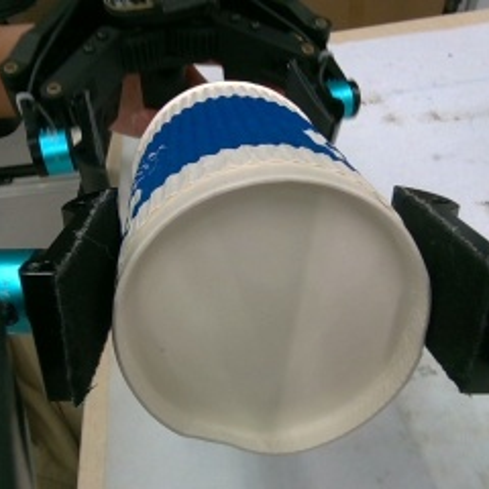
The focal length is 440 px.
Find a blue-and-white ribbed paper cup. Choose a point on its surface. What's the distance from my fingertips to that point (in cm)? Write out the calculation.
Where the fingertips would meet: at (254, 269), depth ~ 11.2 cm
Blue-and-white ribbed paper cup: at (272, 296), depth ~ 8.1 cm
Forward = object depth - fingertip depth = 8.1 - 11.2 = -3.1 cm
Right of the fingertips ~ 0.1 cm
Down from the fingertips ~ 0.3 cm
Total distance = sqrt(forward**2 + right**2 + down**2) = sqrt((-3.1)**2 + 0.1**2 + 0.3**2) = 3.1 cm
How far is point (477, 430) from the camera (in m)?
0.199
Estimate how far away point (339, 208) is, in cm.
7.6
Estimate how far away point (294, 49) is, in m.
0.168
